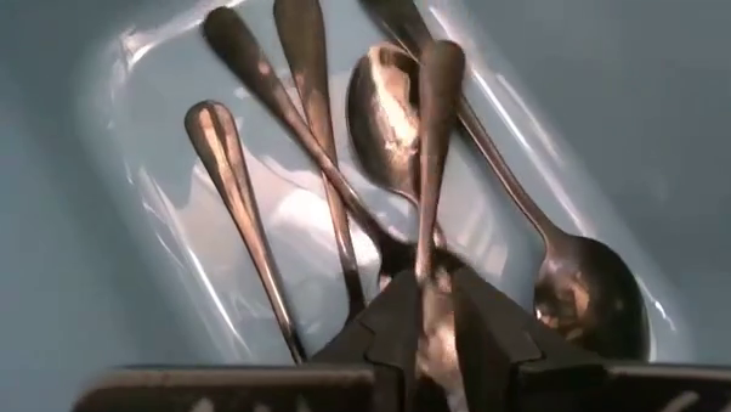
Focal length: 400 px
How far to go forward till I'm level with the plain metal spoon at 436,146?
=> 5.7 cm
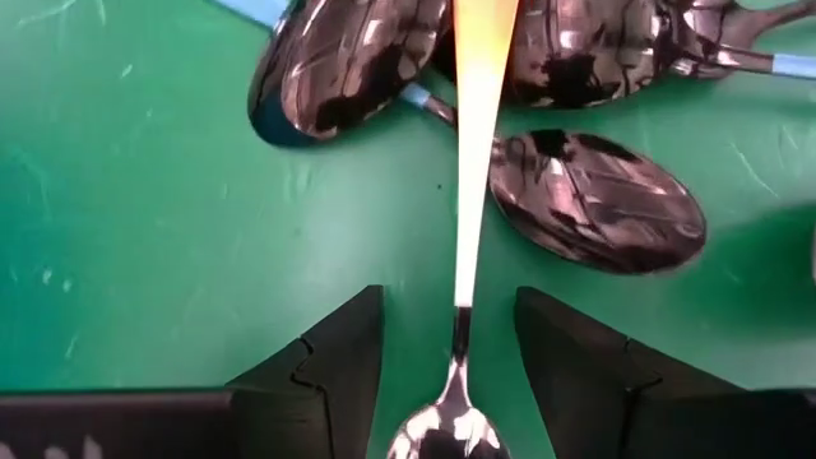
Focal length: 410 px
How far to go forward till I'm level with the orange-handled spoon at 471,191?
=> 0.6 cm
